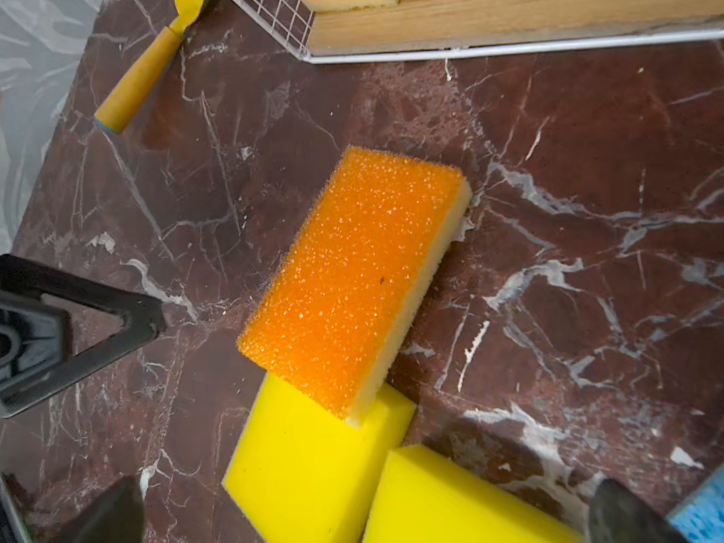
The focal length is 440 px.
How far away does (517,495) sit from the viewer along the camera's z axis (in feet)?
0.60

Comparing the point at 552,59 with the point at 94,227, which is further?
the point at 94,227

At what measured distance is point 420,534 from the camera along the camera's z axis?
172 mm

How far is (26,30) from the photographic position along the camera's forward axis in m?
0.54

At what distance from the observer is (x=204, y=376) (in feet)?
0.99

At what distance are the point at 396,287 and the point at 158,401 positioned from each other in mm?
223

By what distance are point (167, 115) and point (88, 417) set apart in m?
0.25

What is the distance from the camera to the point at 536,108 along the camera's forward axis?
0.20 m

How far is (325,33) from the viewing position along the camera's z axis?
27.4 cm

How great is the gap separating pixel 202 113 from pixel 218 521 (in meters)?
0.28

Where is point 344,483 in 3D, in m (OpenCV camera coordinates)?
(-0.008, 0.085, 0.197)

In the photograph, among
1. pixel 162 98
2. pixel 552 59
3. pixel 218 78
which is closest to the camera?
pixel 552 59

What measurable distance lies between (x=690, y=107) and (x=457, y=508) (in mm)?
167

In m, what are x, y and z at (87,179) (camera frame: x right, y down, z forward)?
(-0.286, -0.090, 0.458)

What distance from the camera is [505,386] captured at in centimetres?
19.3

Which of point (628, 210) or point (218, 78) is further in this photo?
point (218, 78)

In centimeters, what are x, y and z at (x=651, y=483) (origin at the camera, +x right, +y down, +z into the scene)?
(10.1, 6.9, 16.0)

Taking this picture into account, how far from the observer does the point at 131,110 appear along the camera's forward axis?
0.40 metres

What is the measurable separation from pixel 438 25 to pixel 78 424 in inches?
15.59

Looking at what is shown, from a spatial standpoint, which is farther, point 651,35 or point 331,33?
point 331,33

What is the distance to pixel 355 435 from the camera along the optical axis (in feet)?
0.65

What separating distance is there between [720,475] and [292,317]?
0.16m

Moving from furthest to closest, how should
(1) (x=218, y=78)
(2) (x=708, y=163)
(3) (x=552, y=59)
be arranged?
(1) (x=218, y=78) > (3) (x=552, y=59) > (2) (x=708, y=163)
